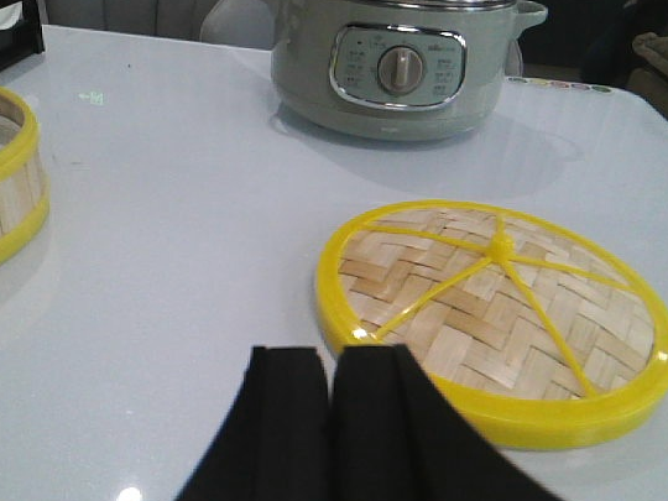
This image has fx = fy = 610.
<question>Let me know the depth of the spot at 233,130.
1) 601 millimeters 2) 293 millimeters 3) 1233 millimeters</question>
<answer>1</answer>
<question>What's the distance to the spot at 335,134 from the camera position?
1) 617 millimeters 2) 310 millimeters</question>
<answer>1</answer>
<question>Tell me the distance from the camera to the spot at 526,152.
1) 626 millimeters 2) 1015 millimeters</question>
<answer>1</answer>
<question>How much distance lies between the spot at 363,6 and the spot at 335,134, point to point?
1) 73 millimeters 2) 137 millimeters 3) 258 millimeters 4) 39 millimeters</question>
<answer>2</answer>
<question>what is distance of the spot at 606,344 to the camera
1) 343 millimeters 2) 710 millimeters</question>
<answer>1</answer>
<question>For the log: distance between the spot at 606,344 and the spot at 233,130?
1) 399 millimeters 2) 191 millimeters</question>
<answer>1</answer>
